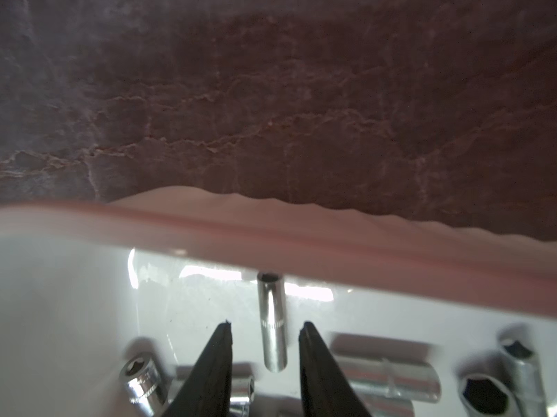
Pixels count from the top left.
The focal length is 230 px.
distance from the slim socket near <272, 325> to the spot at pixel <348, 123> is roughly 3.5 in
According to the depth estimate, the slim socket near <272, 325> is 4.3 in from the camera.
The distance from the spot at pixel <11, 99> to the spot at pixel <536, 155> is 8.7 in.
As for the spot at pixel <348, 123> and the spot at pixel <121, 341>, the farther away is the spot at pixel <121, 341>.
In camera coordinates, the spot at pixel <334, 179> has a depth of 4.0 in.
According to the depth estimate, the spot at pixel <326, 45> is 3.5 in from the camera.
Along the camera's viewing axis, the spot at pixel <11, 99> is 3.8 in out.
